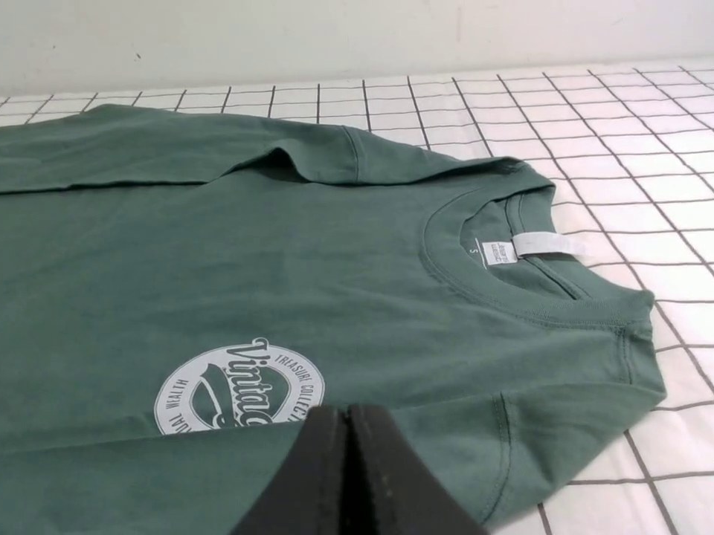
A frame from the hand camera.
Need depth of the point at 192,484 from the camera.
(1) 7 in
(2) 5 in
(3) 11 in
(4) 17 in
(3) 11 in
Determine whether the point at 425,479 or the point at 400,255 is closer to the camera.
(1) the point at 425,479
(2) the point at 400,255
(1) the point at 425,479
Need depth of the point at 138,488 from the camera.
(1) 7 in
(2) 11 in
(2) 11 in
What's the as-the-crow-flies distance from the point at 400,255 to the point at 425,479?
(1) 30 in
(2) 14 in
(2) 14 in
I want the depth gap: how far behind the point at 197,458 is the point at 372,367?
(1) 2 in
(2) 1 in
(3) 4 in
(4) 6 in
(1) 2 in
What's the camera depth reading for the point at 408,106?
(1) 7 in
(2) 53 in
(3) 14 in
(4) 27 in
(4) 27 in
